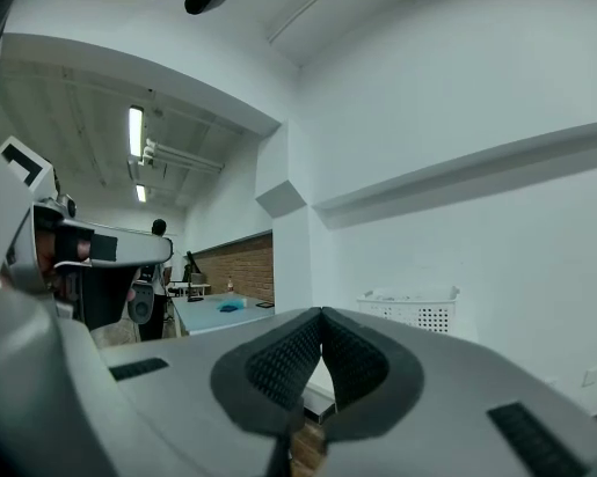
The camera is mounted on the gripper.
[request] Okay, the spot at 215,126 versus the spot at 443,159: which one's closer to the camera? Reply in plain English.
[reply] The spot at 443,159 is nearer.
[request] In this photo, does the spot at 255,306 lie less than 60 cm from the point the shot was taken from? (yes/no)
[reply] no
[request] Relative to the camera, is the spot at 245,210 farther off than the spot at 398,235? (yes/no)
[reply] yes
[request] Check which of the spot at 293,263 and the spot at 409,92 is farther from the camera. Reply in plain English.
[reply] Probably the spot at 293,263.
